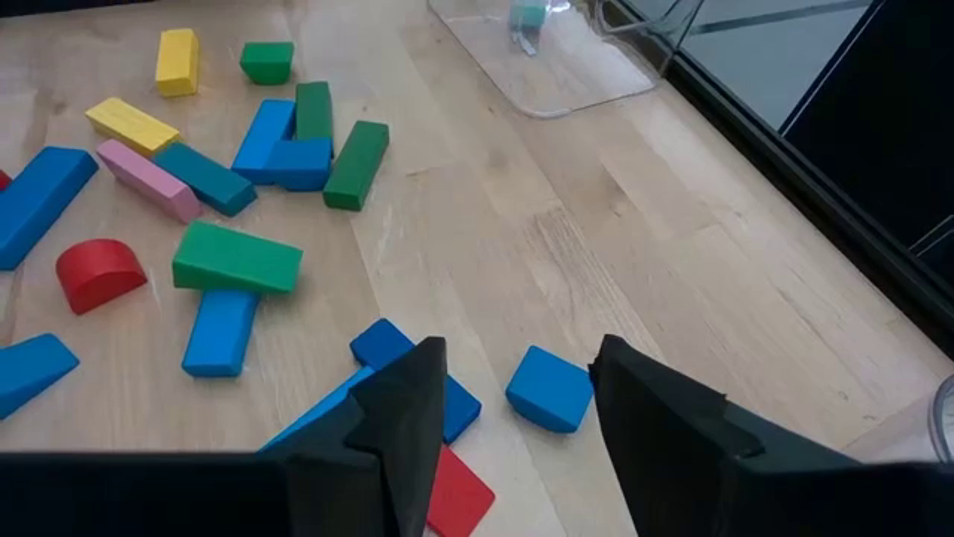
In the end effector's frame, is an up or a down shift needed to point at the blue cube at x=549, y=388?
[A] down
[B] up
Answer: A
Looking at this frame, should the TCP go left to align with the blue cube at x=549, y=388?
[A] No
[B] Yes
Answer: A
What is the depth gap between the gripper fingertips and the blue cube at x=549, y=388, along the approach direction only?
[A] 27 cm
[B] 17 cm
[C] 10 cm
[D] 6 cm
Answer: C
